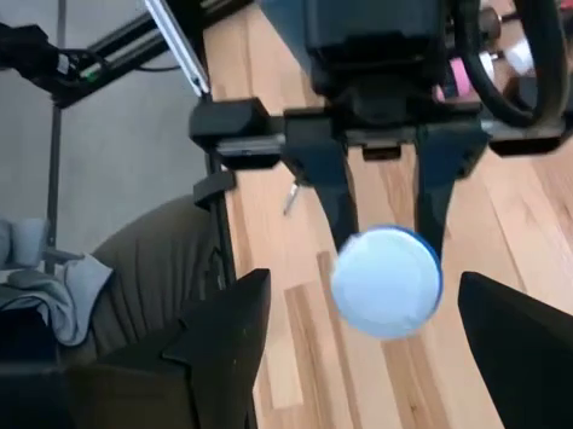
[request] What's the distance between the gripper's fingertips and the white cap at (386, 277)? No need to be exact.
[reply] 1 cm.
